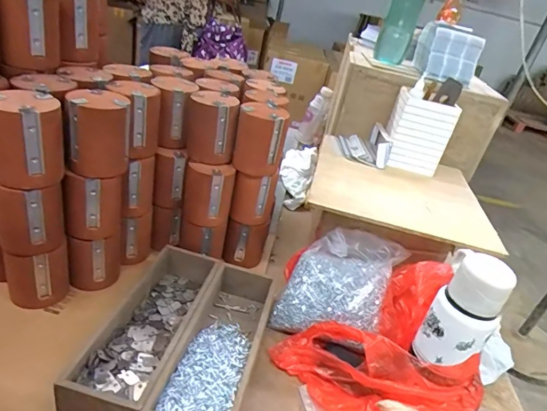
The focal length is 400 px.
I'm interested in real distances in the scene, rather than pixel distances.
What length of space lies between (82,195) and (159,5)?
0.881 metres

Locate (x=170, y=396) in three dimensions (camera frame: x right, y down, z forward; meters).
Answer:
(-0.118, 0.219, 0.458)

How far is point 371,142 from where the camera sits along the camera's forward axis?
874 millimetres

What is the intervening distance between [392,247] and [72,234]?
482 millimetres

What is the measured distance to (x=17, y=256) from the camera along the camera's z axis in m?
0.518

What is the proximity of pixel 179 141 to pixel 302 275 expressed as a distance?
0.962 feet

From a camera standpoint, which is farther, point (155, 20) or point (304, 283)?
point (155, 20)

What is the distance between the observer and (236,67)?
757mm

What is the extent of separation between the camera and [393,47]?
854mm

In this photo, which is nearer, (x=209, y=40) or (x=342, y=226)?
(x=342, y=226)

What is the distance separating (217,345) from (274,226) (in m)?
0.358

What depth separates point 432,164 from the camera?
2.585 ft

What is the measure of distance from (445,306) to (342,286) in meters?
0.166

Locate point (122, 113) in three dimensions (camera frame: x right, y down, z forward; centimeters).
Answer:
(-18.5, -11.2, 48.7)

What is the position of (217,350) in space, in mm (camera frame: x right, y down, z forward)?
(-76, 196, 538)

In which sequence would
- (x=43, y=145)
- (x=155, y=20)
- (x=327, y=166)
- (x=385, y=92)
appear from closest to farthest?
(x=43, y=145)
(x=327, y=166)
(x=385, y=92)
(x=155, y=20)

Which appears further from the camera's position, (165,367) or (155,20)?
(155,20)

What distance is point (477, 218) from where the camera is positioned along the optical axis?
0.660m

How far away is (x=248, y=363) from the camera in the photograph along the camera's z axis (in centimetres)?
50.5

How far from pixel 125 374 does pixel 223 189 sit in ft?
0.953

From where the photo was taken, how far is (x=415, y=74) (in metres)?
0.822

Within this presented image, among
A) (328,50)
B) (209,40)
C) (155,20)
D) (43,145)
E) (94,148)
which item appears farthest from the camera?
(328,50)

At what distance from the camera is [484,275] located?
1.488ft
